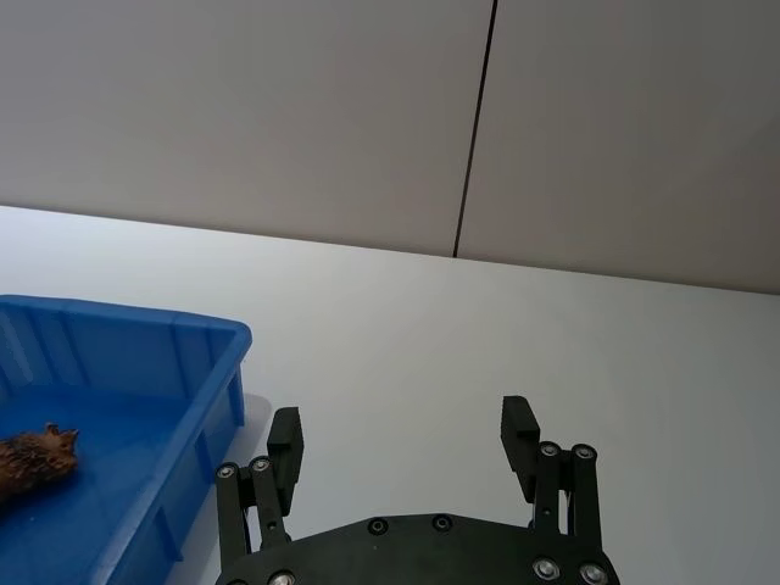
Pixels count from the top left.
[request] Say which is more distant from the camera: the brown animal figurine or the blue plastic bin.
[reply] The blue plastic bin.
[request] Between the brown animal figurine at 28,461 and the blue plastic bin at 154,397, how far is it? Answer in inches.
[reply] 3.4 inches.
